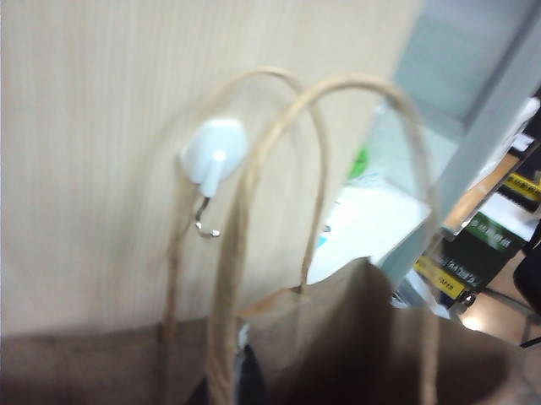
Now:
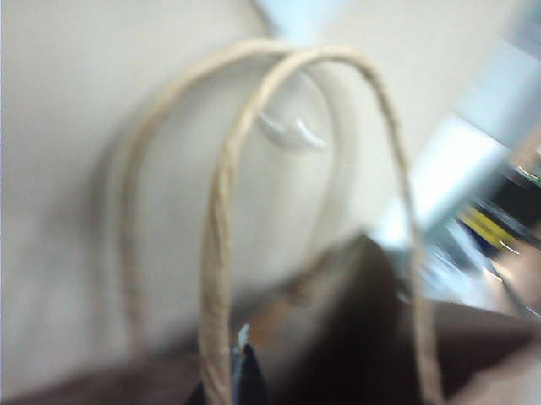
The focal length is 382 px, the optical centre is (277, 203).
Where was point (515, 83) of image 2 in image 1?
[438, 160]
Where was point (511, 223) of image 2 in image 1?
[471, 277]
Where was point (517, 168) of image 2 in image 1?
[451, 229]
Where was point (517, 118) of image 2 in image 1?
[444, 187]
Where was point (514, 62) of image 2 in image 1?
[436, 143]
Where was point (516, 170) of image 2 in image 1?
[450, 230]
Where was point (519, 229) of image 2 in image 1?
[476, 282]
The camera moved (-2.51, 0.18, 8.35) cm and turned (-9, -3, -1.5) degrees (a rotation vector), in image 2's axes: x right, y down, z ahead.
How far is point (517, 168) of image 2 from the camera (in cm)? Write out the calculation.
Match in image 1: (451, 229)
Lens distortion: small
Corrected for the turn = (451, 229) rotated by (9, 3, 1.5) degrees = (476, 174)
Disparity in x = 476 − 517 = -41 px
Pixels from centre = 476 − 277 = 199 px
Depth = (focal length × move right − pixels from centre × move ahead) / disparity = (382 × (-2.51) − 199 × 8.35) / (-41) = (-958.82 − 1661.65) / (-41) = -2620.47 / (-41) = 63.9 cm
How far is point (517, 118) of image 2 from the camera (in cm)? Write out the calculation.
Match in image 1: (444, 187)
Lens distortion: small
Corrected for the turn = (444, 187) rotated by (9, 3, 1.5) degrees = (473, 130)
Disparity in x = 473 − 517 = -44 px
Pixels from centre = 473 − 277 = 196 px
Depth = (focal length × move right − pixels from centre × move ahead) / disparity = (382 × (-2.51) − 196 × 8.35) / (-44) = (-958.82 − 1636.6) / (-44) = -2595.42 / (-44) = 59.0 cm
